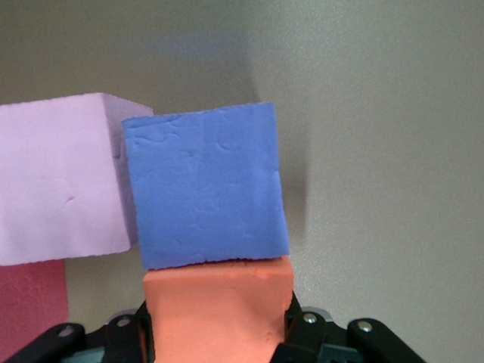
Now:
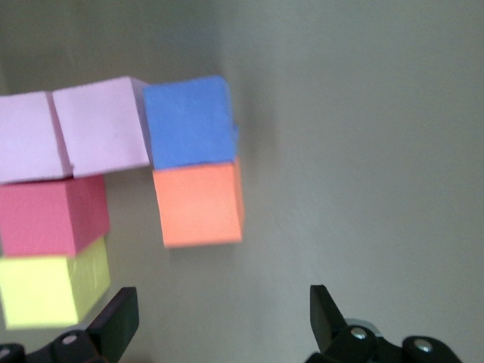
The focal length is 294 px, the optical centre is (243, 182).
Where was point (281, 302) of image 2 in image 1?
out of view
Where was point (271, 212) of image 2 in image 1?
[319, 306]
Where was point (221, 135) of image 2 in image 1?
[267, 211]
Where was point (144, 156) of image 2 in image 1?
[121, 241]
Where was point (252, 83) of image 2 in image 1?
[303, 112]
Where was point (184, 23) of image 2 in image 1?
[199, 15]
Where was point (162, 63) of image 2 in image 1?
[163, 74]
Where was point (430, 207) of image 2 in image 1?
out of view
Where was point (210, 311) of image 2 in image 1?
out of view
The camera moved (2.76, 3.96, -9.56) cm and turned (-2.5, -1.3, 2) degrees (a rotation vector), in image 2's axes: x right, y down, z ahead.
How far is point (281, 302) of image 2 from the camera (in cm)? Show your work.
Same point in image 1: out of view, so can't triangulate
Depth ~ 29.9 cm
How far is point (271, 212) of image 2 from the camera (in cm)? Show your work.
Same point in image 1: (319, 306)
Lens distortion: small
Corrected for the turn = (319, 306) rotated by (2.5, 1.3, -2) degrees = (329, 289)
Disparity in y = 289 - 212 = 77 px
Pixels from centre = 289 - 182 = 107 px
Depth = (focal length * move down - pixels from centre * move ahead) / disparity = (294 * 3.96 - 107 * (-9.56)) / 77 = (1164.24 - (-1022.92)) / 77 = 2187.16 / 77 = 28.4 cm
